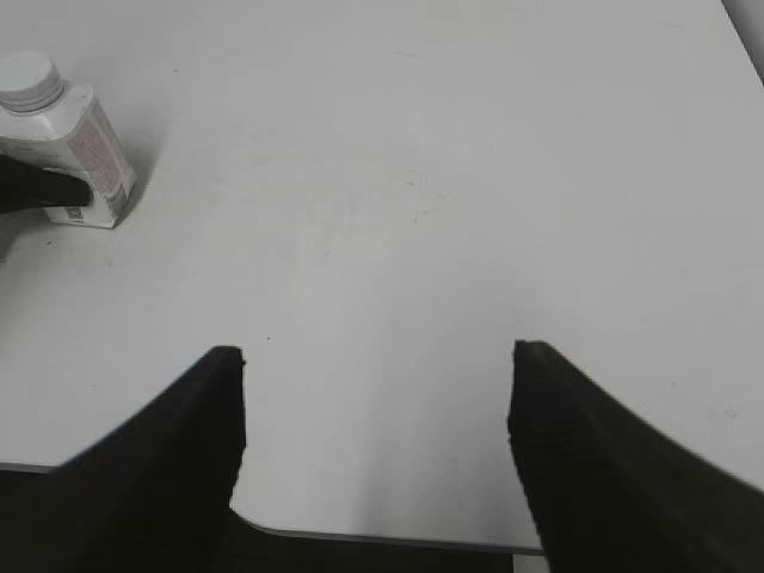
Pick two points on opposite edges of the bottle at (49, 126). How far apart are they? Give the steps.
Physical size ≈ 12.8 cm
Endpoints: (13, 53), (98, 226)
Size in pixels = √((98 - 13)² + (226 - 53)²) = 193 px
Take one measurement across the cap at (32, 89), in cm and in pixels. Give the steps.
Physical size ≈ 3.8 cm
Endpoints: (32, 51), (32, 110)
Size in pixels = 110 - 51 = 59 px
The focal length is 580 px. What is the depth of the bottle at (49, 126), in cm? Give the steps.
Depth = focal length · physical size / size in pixels = 580 · 12.8 / 193 = 38.5 cm
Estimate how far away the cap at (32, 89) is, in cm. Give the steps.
Depth = focal length · physical size / size in pixels = 580 · 3.8 / 59 = 37.4 cm
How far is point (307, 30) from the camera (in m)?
0.605
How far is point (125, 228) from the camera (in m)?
0.450
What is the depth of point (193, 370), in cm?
10.5
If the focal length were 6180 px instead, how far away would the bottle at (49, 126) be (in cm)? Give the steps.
Depth = focal length · physical size / size in pixels = 6180 · 12.8 / 193 = 409.9 cm
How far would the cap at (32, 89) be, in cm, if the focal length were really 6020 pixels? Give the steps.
Depth = focal length · physical size / size in pixels = 6020 · 3.8 / 59 = 387.7 cm
